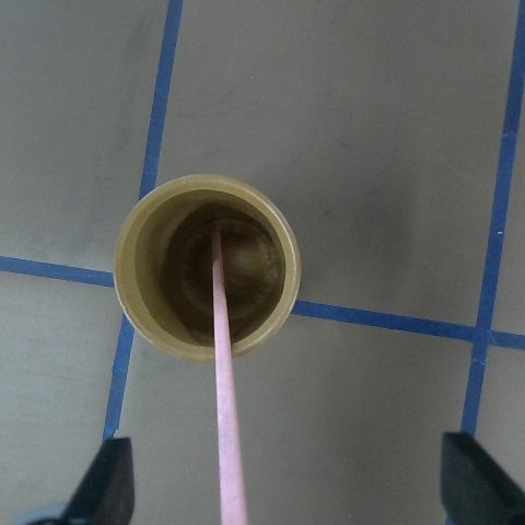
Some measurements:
Which way is the pink chopstick @ <233, 497> from the gripper, left or right? Format: JSON
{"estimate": "left"}

